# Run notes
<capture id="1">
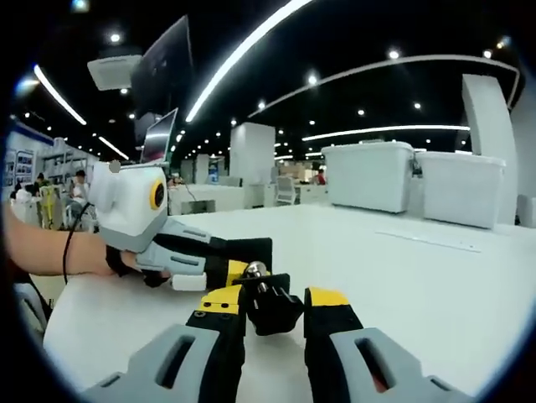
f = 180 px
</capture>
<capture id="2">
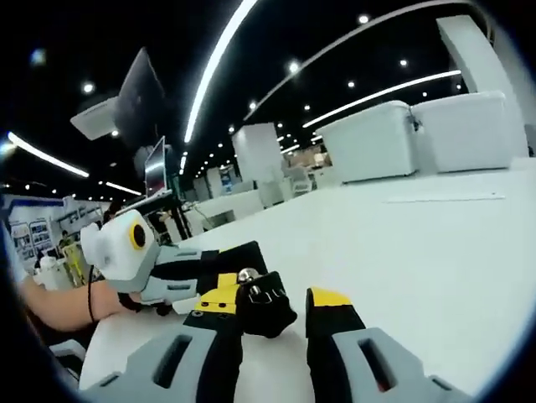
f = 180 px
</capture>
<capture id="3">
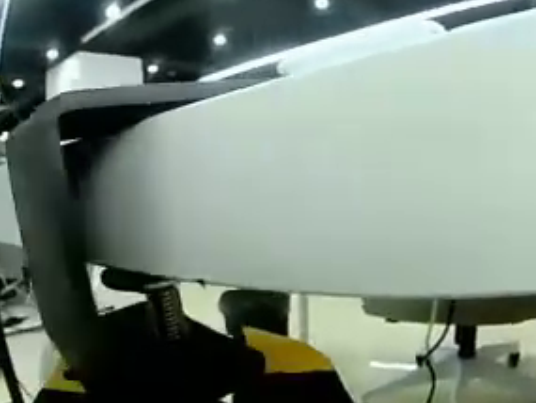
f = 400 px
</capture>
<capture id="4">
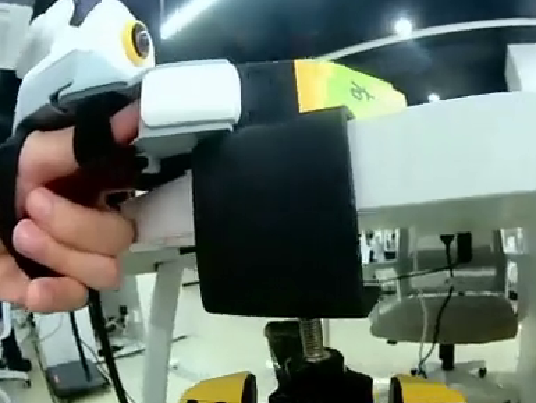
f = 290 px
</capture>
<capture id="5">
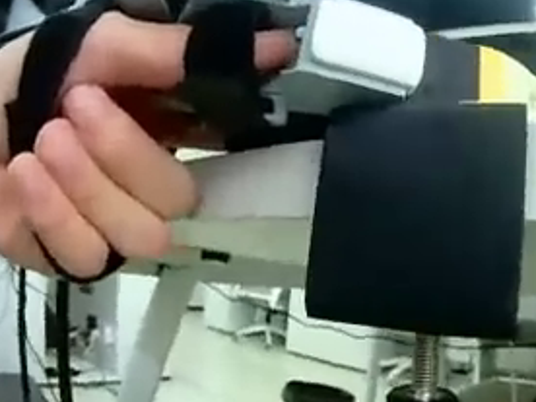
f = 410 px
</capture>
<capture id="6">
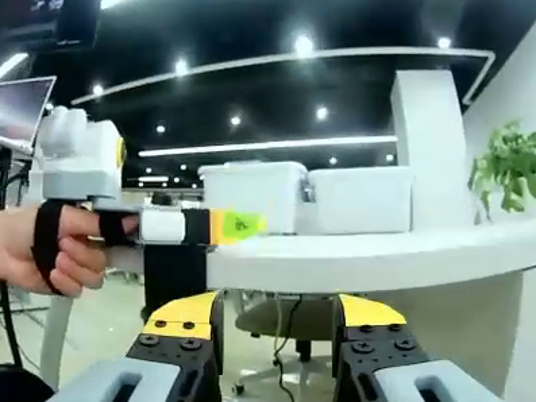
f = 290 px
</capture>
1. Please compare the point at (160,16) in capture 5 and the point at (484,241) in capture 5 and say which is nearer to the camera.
the point at (484,241) in capture 5
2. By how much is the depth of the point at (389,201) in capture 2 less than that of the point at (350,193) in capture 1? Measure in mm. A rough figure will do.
401 mm
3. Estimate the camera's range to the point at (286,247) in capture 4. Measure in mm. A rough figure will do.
roughly 74 mm
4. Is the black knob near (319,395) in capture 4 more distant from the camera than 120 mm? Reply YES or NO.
NO
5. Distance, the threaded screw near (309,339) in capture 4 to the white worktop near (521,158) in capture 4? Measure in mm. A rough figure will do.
roughly 84 mm
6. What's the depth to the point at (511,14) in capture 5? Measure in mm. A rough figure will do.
roughly 2569 mm
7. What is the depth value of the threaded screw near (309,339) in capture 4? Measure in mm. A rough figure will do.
roughly 91 mm
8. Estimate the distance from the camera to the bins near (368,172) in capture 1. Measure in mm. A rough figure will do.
roughly 652 mm
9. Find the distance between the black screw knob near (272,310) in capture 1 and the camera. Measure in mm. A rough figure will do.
roughly 95 mm
